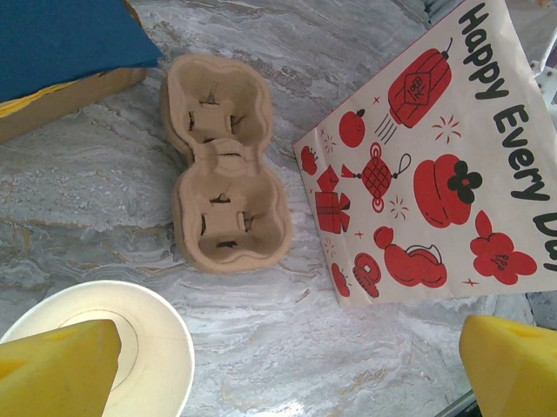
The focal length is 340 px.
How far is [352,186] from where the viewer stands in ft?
1.15

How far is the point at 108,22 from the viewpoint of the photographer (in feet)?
0.96

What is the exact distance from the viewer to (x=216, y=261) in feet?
0.94

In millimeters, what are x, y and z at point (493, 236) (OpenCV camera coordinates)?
(145, 19, 234)

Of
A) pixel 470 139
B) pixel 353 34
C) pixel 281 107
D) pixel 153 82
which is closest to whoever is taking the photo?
pixel 470 139

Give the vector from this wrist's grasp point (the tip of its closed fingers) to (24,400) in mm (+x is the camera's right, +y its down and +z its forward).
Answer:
(-49, 0, -30)

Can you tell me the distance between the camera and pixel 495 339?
3.09 inches

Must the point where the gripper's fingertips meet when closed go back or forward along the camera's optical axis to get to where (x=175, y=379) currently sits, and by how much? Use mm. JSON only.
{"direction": "forward", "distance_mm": 96}

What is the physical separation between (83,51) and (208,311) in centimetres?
25.1

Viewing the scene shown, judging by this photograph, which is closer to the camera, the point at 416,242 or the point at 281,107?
the point at 416,242

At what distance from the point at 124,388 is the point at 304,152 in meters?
0.30

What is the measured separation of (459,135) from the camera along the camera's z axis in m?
0.24

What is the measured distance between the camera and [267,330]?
14.12 inches

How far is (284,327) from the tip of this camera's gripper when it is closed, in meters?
0.29

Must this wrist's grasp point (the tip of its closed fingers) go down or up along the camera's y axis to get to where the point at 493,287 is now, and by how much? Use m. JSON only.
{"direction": "down", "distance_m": 0.021}

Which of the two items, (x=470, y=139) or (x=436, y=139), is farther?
(x=436, y=139)

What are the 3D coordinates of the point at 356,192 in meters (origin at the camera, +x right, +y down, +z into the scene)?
(0.075, -0.017, 0.348)

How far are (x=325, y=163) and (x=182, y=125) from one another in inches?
6.23

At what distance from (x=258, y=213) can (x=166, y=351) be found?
168 millimetres

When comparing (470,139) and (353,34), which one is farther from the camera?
(353,34)

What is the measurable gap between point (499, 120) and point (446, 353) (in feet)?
1.25

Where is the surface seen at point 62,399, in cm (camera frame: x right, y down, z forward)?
(-4.7, 4.1, 7.2)

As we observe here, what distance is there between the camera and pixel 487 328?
0.08m

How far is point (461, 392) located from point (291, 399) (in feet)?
0.92

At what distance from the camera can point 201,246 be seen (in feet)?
1.05

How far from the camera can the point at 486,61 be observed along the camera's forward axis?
21.8 cm

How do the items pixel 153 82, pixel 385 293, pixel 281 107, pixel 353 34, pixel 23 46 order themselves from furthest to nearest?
pixel 353 34, pixel 281 107, pixel 153 82, pixel 385 293, pixel 23 46
